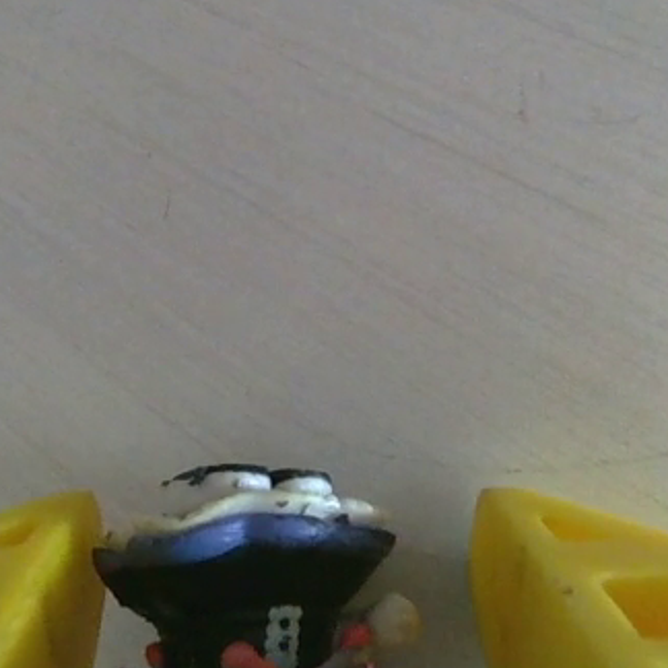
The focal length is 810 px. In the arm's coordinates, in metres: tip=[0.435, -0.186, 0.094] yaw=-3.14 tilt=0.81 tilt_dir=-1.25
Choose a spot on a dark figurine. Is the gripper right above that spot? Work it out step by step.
Dark figurine: at (244, 582)
Going straight down, the gripper lands at: (288, 533)
Offset right in the image ≈ -0.001 m
Offset up in the image ≈ -0.004 m
Image right, in the arm's axes = (cos(yaw), sin(yaw)) = (cos(-3.14), sin(-3.14)) = (-1.000, -0.002)
Image up, in the arm's axes = (-sin(yaw), cos(yaw)) = (0.002, -1.000)
Move = offset right × image right + offset up × image up = -0.001 × (-1.000, -0.002) + (-0.004) × (0.002, -1.000) = (0.001, 0.004) m
Target = tip + move = (0.435, -0.186) + (0.001, 0.004) = (0.436, -0.182) m
Distance to move = √(0.001² + 0.004²) = 0.004 m
Lined up (within 0.02 m)? 0.004 < 0.02, so yes
